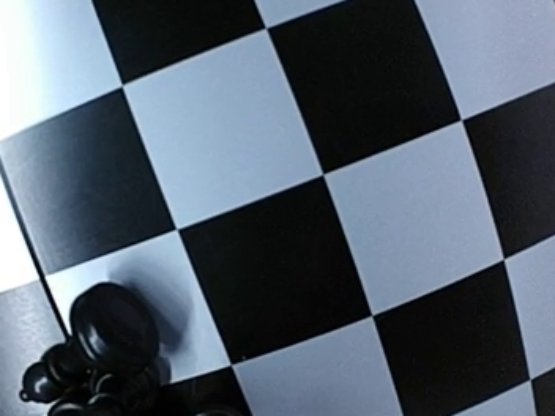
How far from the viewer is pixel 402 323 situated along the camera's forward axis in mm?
112

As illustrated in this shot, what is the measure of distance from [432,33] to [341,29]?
2.0cm

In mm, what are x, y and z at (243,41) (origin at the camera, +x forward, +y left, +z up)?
(104, 6, 33)

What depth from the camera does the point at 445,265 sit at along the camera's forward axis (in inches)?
4.35

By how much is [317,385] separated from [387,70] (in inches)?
2.67

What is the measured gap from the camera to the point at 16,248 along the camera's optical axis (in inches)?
4.21

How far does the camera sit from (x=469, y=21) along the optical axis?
0.343 ft

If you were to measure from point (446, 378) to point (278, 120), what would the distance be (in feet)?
0.224

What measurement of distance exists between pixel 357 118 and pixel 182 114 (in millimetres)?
35

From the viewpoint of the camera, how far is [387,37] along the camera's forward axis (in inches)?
4.11

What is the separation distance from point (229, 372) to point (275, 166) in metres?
0.045

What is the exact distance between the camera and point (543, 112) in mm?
107

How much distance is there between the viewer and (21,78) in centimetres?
10.3

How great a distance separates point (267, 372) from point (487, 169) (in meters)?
0.063

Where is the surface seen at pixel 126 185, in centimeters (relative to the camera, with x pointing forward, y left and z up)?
(10.6, 3.1, 0.5)

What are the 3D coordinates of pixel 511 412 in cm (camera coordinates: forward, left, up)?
(11.6, -5.7, -4.9)

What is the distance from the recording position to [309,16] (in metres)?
0.103

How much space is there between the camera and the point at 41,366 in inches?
4.07
